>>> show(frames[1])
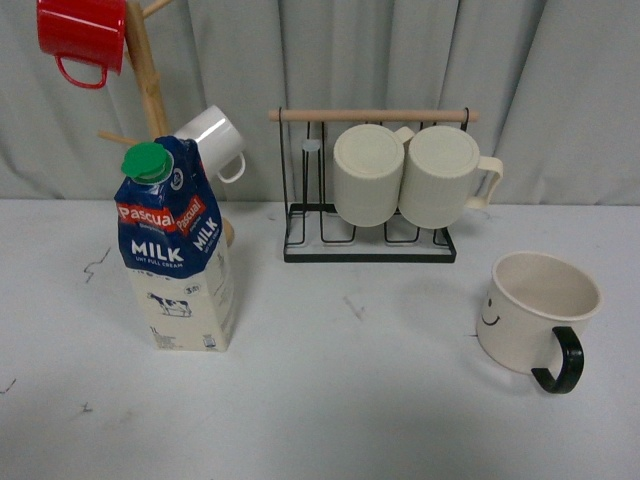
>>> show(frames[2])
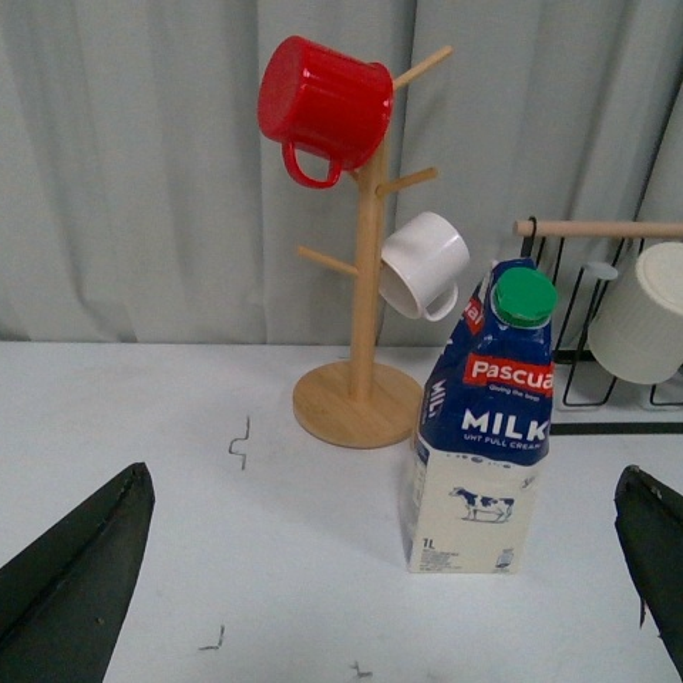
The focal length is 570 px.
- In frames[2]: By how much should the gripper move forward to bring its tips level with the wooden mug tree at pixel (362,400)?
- Around 14.1 inches
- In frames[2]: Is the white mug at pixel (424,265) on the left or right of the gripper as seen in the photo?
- Right
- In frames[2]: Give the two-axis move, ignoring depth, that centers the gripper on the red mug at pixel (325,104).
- Left by 0.2 inches; up by 1.0 inches
